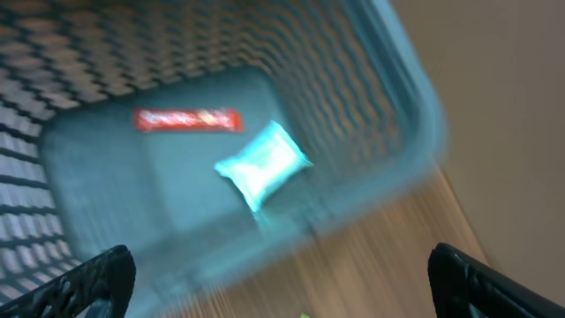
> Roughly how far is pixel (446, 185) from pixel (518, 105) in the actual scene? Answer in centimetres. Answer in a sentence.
The distance of pixel (446, 185) from pixel (518, 105) is about 22 centimetres.
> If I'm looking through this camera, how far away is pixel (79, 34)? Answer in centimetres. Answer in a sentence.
As far as I can tell, pixel (79, 34) is 30 centimetres from the camera.
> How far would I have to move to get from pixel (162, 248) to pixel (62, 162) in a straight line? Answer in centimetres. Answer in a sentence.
The estimated distance from pixel (62, 162) to pixel (162, 248) is 18 centimetres.
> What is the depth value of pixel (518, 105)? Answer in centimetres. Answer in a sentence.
Pixel (518, 105) has a depth from the camera of 44 centimetres.
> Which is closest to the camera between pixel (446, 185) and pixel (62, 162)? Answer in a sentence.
Of pixel (446, 185) and pixel (62, 162), the shallower in depth is pixel (62, 162).
